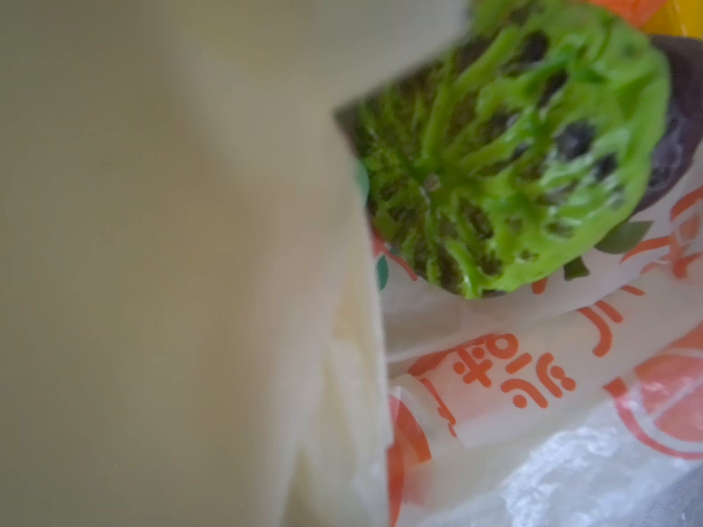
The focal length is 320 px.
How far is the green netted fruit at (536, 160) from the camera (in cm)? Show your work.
Physical size ≈ 5.3 cm
Opposite edges: (443, 57), (604, 235)
Size in the image = sqrt((604 - 443)^2 + (235 - 57)^2) = 240 px
Depth = focal length * physical size / size in the image = 320 * 5.3 / 240 = 7.1 cm
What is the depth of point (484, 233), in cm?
8.1
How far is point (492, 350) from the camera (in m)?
0.109
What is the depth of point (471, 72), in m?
0.068
